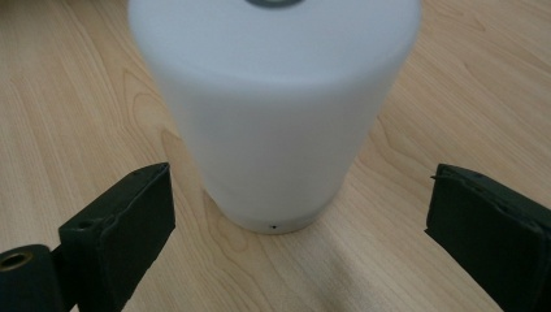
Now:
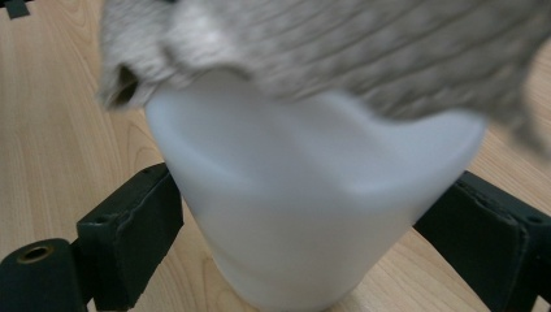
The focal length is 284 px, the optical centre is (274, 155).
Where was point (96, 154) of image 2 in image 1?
[95, 100]
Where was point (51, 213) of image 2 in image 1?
[59, 155]
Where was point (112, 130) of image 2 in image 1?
[107, 77]
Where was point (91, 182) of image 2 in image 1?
[93, 127]
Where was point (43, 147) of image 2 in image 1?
[41, 95]
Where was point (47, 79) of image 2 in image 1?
[33, 27]
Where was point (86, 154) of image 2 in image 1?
[84, 100]
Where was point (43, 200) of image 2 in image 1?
[50, 144]
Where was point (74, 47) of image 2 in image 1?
out of view
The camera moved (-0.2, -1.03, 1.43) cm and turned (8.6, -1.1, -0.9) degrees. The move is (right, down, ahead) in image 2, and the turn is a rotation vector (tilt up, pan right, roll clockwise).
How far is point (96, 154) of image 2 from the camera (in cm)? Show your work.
In image 1: (95, 100)
Lens distortion: small
Without the rotation = (95, 100) rotated by (-8.6, 1.1, 0.9) degrees = (106, 141)
Shift in y = 141 − 154 = -13 px
Pixels from centre = 141 − 155 = -14 px
Depth = (focal length × move down − pixels from centre × move ahead) ÷ shift = (284 × (-1.03) − (-14) × 1.43) ÷ (-13) = (-292.52 − (-20.02)) ÷ (-13) = -272.5 ÷ (-13) = 21.0 cm
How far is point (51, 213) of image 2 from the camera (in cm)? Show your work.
In image 1: (59, 155)
Lens distortion: small
Without the rotation = (59, 155) rotated by (-8.6, 1.1, 0.9) degrees = (65, 194)
Shift in y = 194 − 213 = -19 px
Pixels from centre = 194 − 155 = 39 px
Depth = (focal length × move down − pixels from centre × move ahead) ÷ shift = (284 × (-1.03) − 39 × 1.43) ÷ (-19) = (-292.52 − 55.77) ÷ (-19) = -348.29 ÷ (-19) = 18.3 cm
